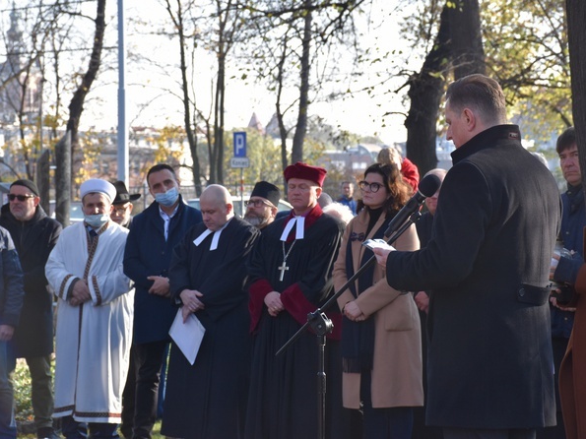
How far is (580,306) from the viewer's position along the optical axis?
4556mm

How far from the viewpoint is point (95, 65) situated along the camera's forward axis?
2291 centimetres

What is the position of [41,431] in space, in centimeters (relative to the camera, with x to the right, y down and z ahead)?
(-229, 193, 862)

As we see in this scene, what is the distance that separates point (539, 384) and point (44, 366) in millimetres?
5756

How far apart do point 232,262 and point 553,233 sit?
3.75 m

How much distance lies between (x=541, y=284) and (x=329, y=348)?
3.00m

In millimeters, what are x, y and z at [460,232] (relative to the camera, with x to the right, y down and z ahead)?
(703, 56, 3970)

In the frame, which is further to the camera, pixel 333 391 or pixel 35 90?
pixel 35 90

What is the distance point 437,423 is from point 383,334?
225 cm

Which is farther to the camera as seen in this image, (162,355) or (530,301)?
(162,355)

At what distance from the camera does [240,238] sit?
306 inches

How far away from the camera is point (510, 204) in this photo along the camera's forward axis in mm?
4026

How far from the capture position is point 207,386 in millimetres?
7536

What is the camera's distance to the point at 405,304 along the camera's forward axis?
6.45 meters

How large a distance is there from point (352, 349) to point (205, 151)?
73.8m

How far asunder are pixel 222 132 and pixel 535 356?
28.9 meters

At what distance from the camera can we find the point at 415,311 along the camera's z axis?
6557 millimetres

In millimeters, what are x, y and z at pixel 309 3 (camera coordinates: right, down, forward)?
(219, -2833, 12398)

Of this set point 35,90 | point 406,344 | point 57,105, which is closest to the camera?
point 406,344

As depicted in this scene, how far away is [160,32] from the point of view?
86.9 feet

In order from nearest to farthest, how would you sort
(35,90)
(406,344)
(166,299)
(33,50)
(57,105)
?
(406,344) < (166,299) < (33,50) < (57,105) < (35,90)

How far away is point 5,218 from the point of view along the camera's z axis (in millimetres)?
8950

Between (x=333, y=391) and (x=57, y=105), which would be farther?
(x=57, y=105)
